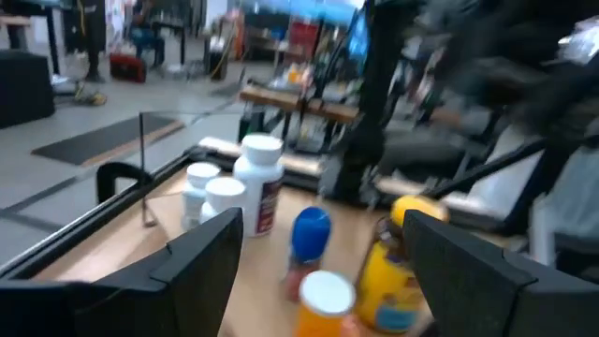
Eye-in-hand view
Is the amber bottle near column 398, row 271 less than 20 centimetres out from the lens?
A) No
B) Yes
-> A
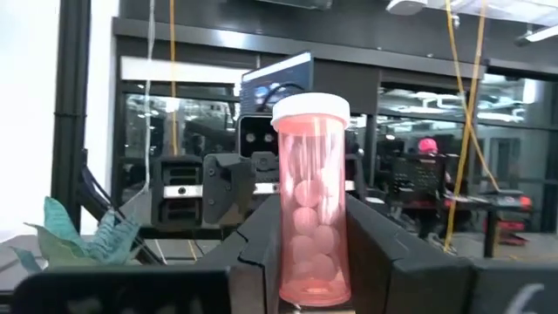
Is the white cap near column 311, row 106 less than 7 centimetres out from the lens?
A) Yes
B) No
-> B
